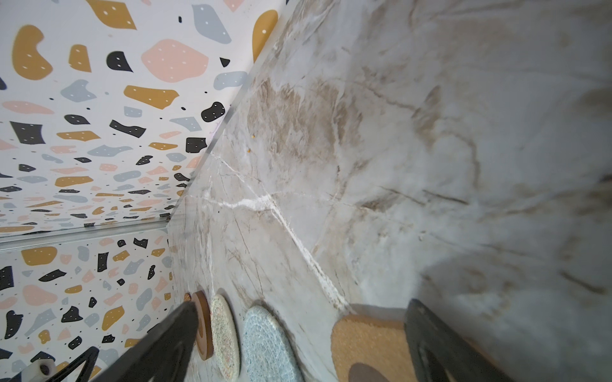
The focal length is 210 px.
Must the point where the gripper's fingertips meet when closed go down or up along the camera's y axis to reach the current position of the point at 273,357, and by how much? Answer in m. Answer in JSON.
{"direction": "down", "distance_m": 0.092}

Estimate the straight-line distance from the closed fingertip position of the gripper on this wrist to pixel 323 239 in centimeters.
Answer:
5.7

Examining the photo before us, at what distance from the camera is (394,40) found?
0.102 m

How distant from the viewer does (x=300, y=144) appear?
0.525ft

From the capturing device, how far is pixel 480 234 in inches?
3.16

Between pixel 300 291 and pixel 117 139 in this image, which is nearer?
pixel 300 291

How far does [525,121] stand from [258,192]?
0.188 meters

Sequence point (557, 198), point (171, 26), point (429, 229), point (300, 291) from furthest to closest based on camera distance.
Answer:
1. point (171, 26)
2. point (300, 291)
3. point (429, 229)
4. point (557, 198)

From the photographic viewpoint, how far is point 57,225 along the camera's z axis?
1.914ft

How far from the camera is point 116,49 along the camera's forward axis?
20.4cm

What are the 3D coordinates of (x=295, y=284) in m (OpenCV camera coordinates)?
(-0.005, 0.072, 0.173)

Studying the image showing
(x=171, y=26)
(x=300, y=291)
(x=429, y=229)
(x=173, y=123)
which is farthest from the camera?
(x=173, y=123)

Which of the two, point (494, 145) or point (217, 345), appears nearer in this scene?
point (494, 145)

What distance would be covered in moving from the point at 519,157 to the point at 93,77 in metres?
0.343

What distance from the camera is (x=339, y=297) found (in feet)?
0.449

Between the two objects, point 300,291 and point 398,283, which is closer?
point 398,283

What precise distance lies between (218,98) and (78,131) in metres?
0.193

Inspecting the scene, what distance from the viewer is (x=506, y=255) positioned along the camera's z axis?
7.5 centimetres

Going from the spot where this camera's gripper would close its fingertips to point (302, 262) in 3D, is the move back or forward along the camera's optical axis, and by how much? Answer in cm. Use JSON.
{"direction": "forward", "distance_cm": 7.1}

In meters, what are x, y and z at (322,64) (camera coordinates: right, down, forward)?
(0.014, -0.075, 0.138)

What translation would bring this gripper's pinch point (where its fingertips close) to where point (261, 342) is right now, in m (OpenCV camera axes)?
(-0.038, 0.091, 0.116)

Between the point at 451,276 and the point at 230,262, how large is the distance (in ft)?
0.842

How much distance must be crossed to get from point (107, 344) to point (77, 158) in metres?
0.598

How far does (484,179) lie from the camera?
0.079 meters

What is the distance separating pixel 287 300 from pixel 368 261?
3.80 inches

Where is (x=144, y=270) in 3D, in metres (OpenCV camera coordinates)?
(-0.532, 0.257, 0.726)

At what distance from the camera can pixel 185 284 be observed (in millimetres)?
530
